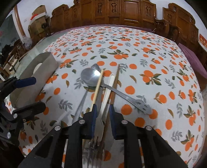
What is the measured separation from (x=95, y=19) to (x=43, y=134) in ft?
4.56

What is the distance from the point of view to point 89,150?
0.324ft

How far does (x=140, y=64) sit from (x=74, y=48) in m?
0.26

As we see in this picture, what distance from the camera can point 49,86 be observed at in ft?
0.61

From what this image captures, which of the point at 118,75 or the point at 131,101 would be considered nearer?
the point at 131,101

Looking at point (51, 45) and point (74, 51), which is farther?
point (51, 45)

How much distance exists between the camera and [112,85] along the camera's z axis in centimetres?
16.4

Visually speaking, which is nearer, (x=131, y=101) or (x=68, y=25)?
(x=131, y=101)

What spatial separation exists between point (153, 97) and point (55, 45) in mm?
533

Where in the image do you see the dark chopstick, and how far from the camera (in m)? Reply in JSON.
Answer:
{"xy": [115, 86], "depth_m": 0.163}

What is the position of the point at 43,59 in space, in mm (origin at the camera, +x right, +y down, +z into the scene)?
(-234, -109, 237)

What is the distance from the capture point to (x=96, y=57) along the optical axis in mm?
228

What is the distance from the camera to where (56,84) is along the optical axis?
186 mm

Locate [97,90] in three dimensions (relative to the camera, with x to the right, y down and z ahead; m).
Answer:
(-0.010, 0.006, 0.154)

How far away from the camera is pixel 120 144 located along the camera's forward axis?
10.2 centimetres

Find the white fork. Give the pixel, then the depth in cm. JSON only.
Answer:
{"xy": [102, 109], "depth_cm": 13.7}

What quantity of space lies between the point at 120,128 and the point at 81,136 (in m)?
0.04

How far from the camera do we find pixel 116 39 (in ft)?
0.97

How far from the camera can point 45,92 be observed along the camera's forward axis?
0.18 metres
